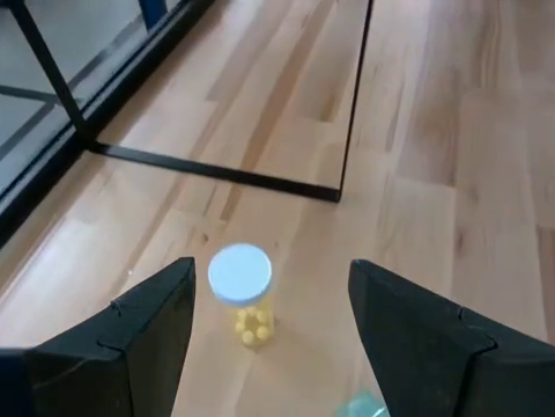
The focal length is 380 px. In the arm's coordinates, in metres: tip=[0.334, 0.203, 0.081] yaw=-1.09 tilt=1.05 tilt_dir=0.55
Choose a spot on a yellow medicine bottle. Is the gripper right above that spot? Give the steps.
Yellow medicine bottle: pixel (241, 264)
Where the gripper would land: (290, 376)
Offset right in the image: about -0.017 m
Offset up in the image: about 0.027 m
Image right, in the arm's axes = (cos(yaw), sin(yaw)) = (cos(-1.09), sin(-1.09)) = (0.462, -0.887)
Image up, in the arm's axes = (-sin(yaw), cos(yaw)) = (0.887, 0.462)
Move = offset right * image right + offset up * image up = -0.017 * (0.462, -0.887) + 0.027 * (0.887, 0.462) = (0.016, 0.028) m
Goal = tip + move = (0.334, 0.203) + (0.016, 0.028) = (0.350, 0.231) m
Distance to move = sqrt(0.016^2 + 0.028^2) = 0.032 m
Lined up (within 0.02 m)? 0.032 >= 0.02, so no
